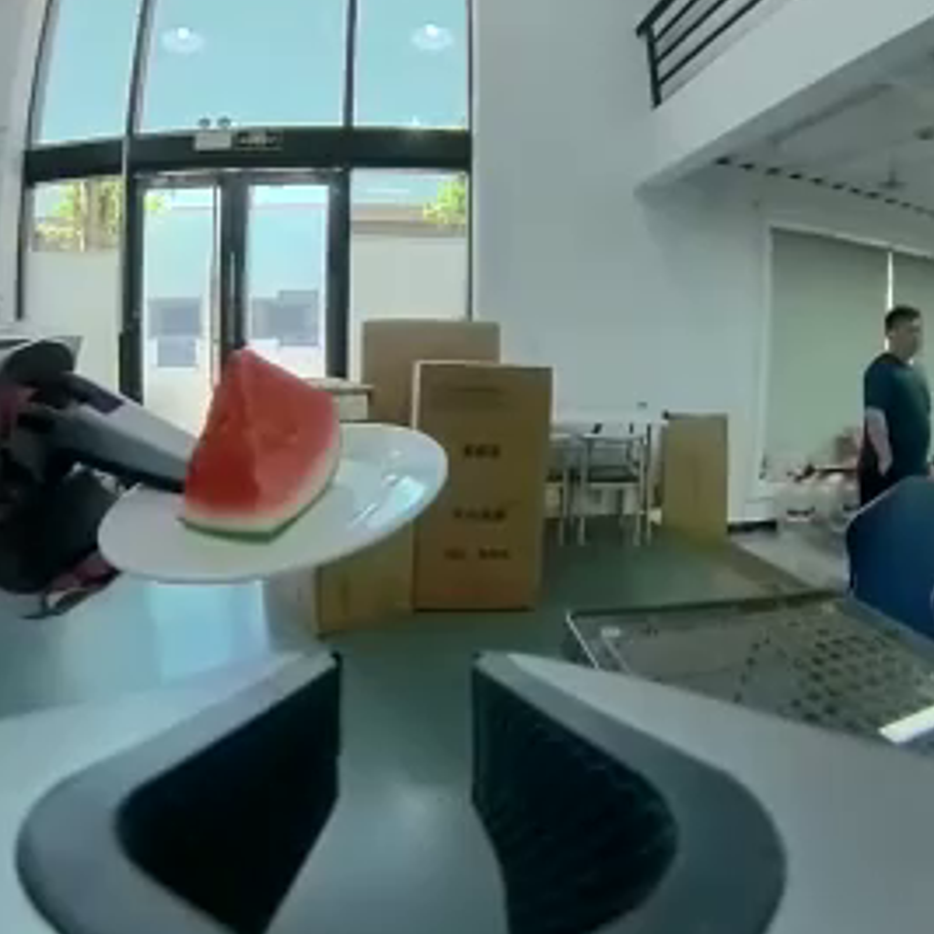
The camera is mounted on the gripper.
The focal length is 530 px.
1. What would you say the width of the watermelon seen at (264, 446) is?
Roughly 2.1 inches.
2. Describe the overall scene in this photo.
A gripper's two jaws frame the bottom of a bright, high-ceilinged room, where another robotic-looking arm is by a white plate holding a piece of fruit. Behind it are cardboard boxes, chairs and tall glass doors. Someone in a dark shirt stands off to the right.
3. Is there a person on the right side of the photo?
Yes, there is.
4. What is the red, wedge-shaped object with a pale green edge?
It is a slice of watermelon.
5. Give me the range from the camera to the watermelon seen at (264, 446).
Roughly 8.1 inches.
